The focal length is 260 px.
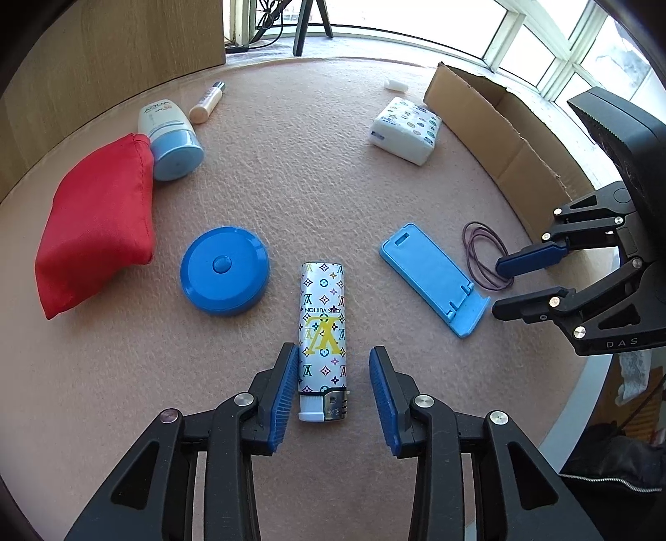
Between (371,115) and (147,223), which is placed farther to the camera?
(371,115)

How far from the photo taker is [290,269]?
5.70 inches

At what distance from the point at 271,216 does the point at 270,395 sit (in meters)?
0.113

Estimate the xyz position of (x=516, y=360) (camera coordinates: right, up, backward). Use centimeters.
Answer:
(13.2, -5.6, -14.5)

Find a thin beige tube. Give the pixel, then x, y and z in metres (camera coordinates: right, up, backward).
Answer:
(206, 102), at (-0.121, 0.171, -0.175)

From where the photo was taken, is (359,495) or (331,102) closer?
(359,495)

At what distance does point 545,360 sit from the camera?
149 mm

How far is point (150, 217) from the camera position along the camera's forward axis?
11.4 centimetres

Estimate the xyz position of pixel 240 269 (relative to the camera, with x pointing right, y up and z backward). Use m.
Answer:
(-0.048, 0.007, -0.126)

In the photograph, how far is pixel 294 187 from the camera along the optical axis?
168 millimetres

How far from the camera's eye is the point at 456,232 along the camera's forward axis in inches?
7.00

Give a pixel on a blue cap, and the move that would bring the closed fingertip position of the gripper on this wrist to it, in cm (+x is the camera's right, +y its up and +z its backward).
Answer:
(170,135), offset (-12.3, 14.6, -0.9)

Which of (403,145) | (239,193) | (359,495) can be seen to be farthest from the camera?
(403,145)

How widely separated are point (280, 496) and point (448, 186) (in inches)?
10.01

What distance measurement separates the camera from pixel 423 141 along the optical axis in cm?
17.7

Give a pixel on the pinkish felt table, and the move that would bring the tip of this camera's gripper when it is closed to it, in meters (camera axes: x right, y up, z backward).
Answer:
[311,187], offset (-0.016, 0.103, -0.041)

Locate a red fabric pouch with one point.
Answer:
(98, 224)

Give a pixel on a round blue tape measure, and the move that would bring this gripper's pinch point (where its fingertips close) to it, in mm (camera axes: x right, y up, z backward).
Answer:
(225, 271), offset (-56, 41, 6)

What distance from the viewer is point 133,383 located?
0.103 metres

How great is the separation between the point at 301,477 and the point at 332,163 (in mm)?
209

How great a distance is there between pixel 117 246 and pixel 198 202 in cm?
7.4

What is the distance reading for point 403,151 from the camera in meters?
0.191
